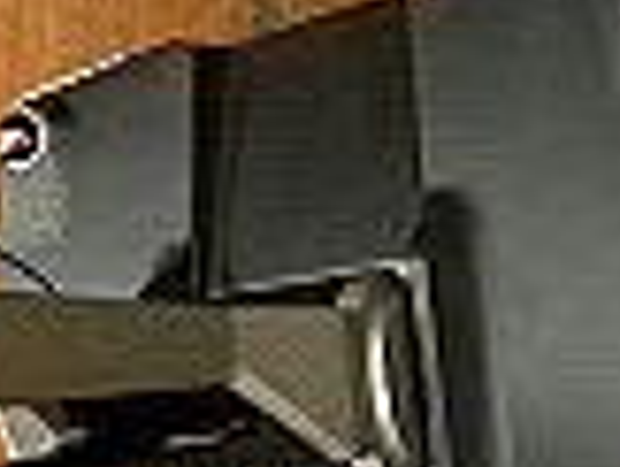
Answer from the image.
> How much distance lies between the surface at column 501, row 363 and the surface at column 394, row 287, point to point, in cm? Just the number.
7.5
> From the camera, how far is the surface at column 547, row 141, in cm? Just the number.
40.3
> Depth to the surface at column 501, row 363, please. I need it in cm. Just the number.
37.9
> Does the surface at column 248, row 355 lie farther from the camera than the surface at column 577, row 202? Write 1 for yes and 0 for no.
0
> From this vantage point, how far off is the surface at column 156, row 11, in cm? Just the number.
95.6
